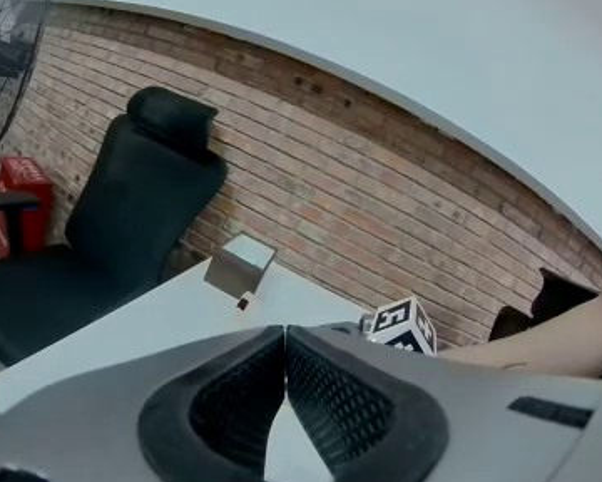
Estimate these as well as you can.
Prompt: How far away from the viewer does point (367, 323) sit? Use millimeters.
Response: The camera is 346 millimeters from point (367, 323).

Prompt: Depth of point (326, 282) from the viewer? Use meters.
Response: It's 0.936 meters away.

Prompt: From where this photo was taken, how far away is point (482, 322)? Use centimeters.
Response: 93.2 centimeters, roughly.

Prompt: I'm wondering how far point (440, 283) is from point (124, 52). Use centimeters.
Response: Somewhere around 166.3 centimeters.

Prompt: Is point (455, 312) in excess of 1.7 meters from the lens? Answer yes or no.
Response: No.

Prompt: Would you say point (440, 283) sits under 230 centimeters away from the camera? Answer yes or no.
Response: Yes.

